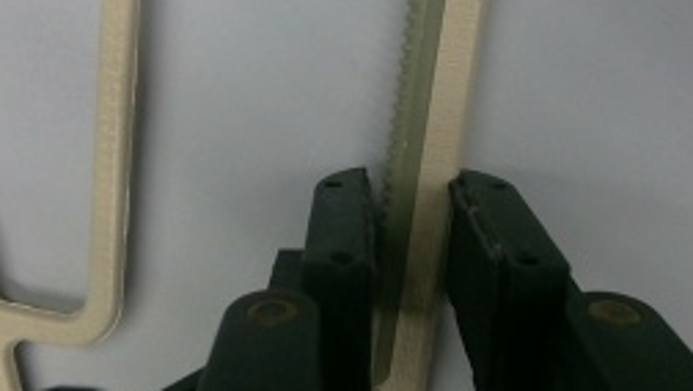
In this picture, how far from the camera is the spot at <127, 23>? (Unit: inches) 4 inches
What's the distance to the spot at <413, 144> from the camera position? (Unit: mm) 85 millimetres
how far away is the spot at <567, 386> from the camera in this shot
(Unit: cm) 7 centimetres
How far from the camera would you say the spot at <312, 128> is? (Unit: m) 0.10 metres
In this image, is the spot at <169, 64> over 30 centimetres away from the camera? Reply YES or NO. NO
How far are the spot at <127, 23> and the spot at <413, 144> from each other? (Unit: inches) 2 inches
